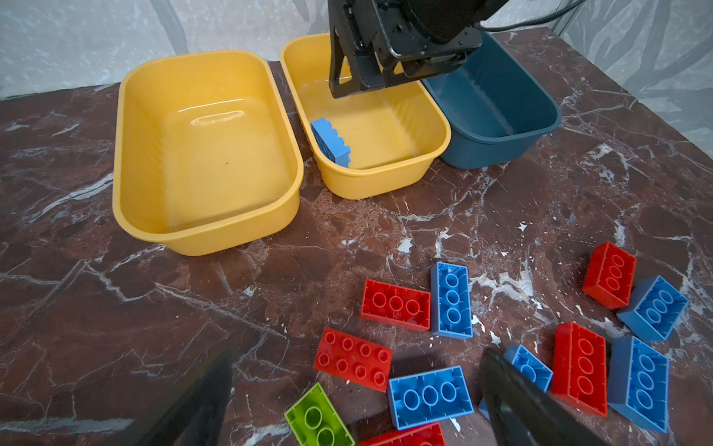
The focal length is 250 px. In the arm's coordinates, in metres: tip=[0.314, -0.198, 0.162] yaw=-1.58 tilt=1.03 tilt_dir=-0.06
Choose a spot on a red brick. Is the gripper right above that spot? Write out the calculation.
Red brick: pixel (353, 359)
Where the gripper would land: (338, 379)
Error right in the picture ≈ 0.013 m
Error up in the picture ≈ 0.014 m
Picture right, in the arm's axes = (cos(yaw), sin(yaw)) = (cos(-1.58), sin(-1.58)) = (-0.009, -1.000)
Picture up, in the arm's axes = (-sin(yaw), cos(yaw)) = (1.000, -0.009)
Move = error right * picture right + error up * picture up = 0.013 * (-0.009, -1.000) + 0.014 * (1.000, -0.009) = (0.014, -0.013) m
Target = tip + move = (0.314, -0.198) + (0.014, -0.013) = (0.328, -0.211) m
Length of the move = sqrt(0.014^2 + (-0.013)^2) = 0.019 m
Lined up (within 0.02 m)? 0.019 < 0.02, so yes
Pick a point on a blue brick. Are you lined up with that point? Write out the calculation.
Blue brick: pixel (430, 398)
Where the gripper would land: (338, 379)
Error right in the picture ≈ 0.078 m
Error up in the picture ≈ -0.013 m
Picture right, in the arm's axes = (cos(yaw), sin(yaw)) = (cos(-1.58), sin(-1.58)) = (-0.009, -1.000)
Picture up, in the arm's axes = (-sin(yaw), cos(yaw)) = (1.000, -0.009)
Move = error right * picture right + error up * picture up = 0.078 * (-0.009, -1.000) + (-0.013) * (1.000, -0.009) = (-0.014, -0.078) m
Target = tip + move = (0.314, -0.198) + (-0.014, -0.078) = (0.300, -0.276) m
Length of the move = sqrt((-0.014)^2 + (-0.078)^2) = 0.079 m
Lined up (within 0.02 m)? 0.079 >= 0.02, so no
